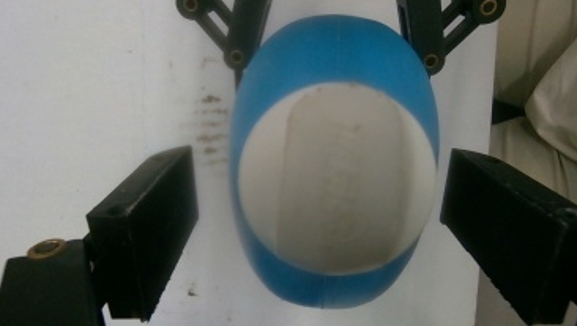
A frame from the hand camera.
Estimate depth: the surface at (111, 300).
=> 7.3 cm
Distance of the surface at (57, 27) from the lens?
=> 30.2 cm
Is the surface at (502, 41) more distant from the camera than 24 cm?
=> yes
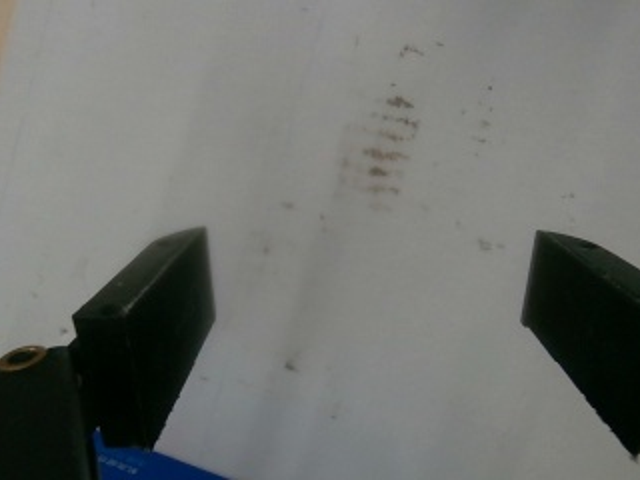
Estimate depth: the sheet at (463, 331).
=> 26.9 cm
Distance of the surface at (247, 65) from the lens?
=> 27.8 cm
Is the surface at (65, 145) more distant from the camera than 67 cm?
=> no
